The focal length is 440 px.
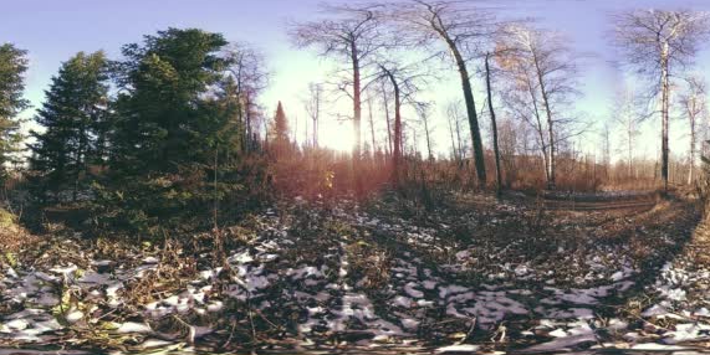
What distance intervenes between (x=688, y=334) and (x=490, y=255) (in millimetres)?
2636

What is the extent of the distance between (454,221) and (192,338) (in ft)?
16.8

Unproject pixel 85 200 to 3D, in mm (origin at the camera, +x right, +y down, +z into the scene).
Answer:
(-4568, 391, 7498)

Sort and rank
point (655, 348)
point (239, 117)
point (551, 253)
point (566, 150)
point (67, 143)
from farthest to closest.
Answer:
point (566, 150) → point (67, 143) → point (239, 117) → point (551, 253) → point (655, 348)

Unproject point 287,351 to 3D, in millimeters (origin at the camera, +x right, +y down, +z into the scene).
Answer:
(-549, 1430, 3609)

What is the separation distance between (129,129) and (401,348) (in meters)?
5.66

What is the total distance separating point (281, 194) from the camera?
8.58m

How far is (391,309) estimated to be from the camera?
15.1ft

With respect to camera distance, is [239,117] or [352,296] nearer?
[352,296]

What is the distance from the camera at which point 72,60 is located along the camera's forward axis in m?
9.82

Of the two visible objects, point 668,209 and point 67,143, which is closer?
point 668,209

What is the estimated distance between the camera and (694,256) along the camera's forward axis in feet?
20.5

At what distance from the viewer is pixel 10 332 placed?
3.99m

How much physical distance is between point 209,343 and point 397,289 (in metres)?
2.18

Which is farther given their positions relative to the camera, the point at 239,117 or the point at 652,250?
the point at 239,117

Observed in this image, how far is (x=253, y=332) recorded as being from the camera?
13.3 ft

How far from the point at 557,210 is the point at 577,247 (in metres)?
1.83

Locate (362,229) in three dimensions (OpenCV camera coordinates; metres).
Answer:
(0.12, 0.83, 7.11)

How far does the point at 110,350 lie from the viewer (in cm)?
355

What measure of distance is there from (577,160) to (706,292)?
354 inches

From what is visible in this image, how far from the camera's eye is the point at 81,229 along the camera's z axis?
7.17 m

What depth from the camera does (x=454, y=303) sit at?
15.6ft

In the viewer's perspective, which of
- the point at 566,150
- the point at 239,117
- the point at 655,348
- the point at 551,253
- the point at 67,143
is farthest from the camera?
the point at 566,150
